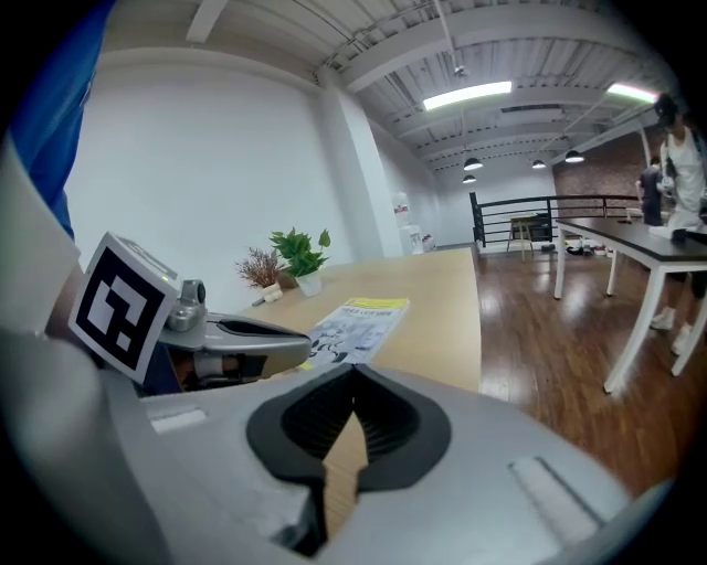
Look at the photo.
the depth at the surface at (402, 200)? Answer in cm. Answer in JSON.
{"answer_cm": 203.9}
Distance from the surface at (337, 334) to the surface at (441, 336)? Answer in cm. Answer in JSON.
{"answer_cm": 20.0}
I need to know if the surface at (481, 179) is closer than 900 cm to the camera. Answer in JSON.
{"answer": true}
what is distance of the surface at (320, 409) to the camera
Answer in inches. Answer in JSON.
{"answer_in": 2.7}
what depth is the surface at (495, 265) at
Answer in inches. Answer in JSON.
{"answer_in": 85.8}
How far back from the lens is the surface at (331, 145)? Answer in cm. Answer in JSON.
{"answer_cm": 137.7}
